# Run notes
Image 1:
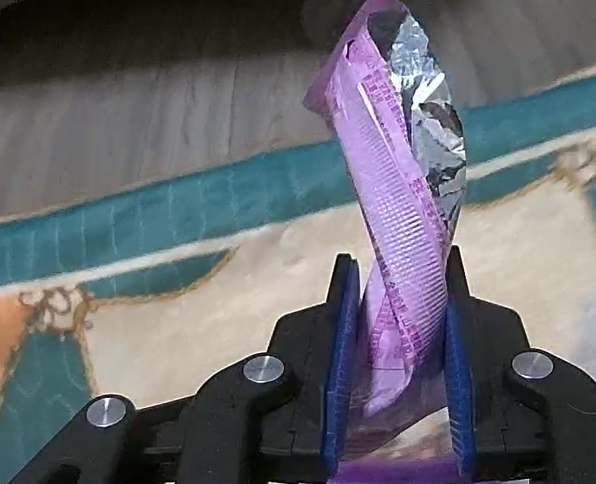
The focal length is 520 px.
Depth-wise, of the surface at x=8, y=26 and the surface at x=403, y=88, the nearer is the surface at x=403, y=88.
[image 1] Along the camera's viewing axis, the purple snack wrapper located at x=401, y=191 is 10.0 cm out.
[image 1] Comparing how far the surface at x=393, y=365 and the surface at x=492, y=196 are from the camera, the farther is the surface at x=492, y=196.
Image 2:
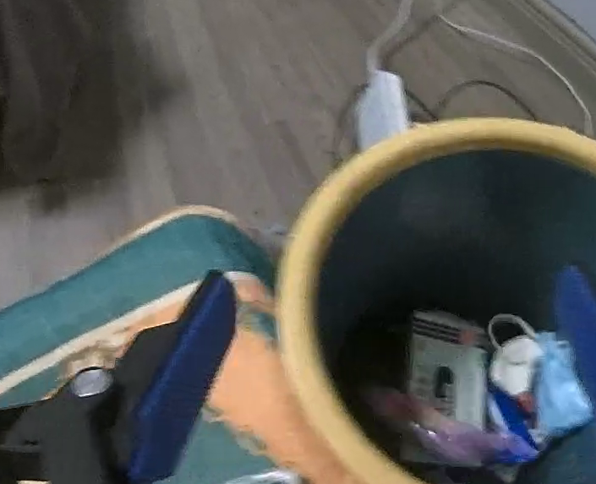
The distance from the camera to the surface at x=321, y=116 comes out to 70.5 cm.
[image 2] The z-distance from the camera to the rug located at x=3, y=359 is 26.8 cm.
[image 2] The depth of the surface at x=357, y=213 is 30.6 cm.
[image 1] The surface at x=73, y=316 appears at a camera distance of 27.8 cm.
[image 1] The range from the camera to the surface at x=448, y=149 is 10.1 cm.
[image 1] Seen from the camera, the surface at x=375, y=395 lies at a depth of 10.7 cm.
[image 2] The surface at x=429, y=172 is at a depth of 32.6 cm.
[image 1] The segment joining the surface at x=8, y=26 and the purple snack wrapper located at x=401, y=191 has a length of 101.3 cm.
